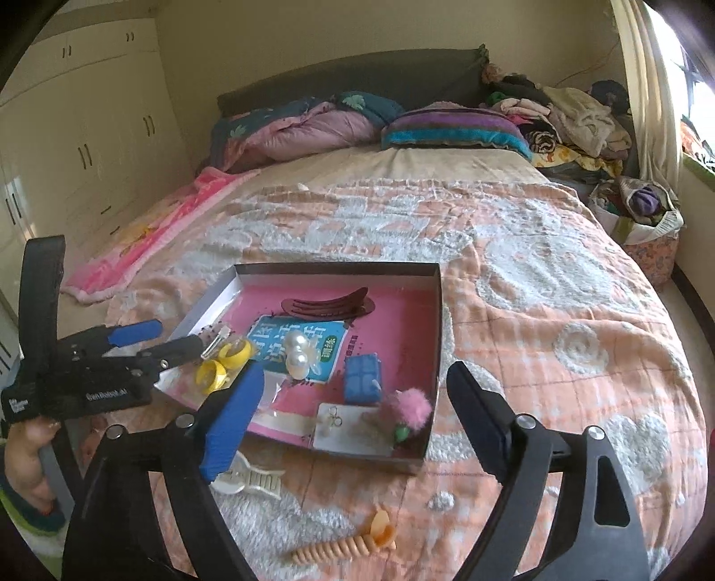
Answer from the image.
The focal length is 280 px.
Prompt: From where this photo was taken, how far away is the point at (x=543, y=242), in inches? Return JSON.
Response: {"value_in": 14.7}

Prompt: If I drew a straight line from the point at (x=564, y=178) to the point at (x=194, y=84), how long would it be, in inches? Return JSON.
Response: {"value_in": 122.6}

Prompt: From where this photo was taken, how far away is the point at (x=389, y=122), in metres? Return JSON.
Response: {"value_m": 1.093}

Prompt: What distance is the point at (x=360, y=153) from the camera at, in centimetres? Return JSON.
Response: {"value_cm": 105.3}

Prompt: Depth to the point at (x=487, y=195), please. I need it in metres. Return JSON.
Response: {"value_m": 0.536}

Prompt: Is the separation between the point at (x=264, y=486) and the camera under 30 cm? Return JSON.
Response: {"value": true}

